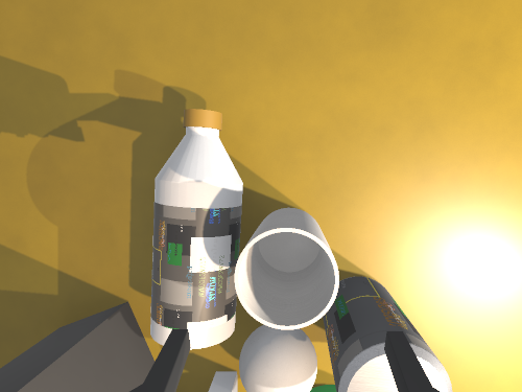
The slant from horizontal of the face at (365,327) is 90°.
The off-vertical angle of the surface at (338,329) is 0°.
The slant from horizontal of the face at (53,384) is 90°.
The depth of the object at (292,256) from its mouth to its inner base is 10 centimeters.
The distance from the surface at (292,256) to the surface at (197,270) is 9 centimeters.
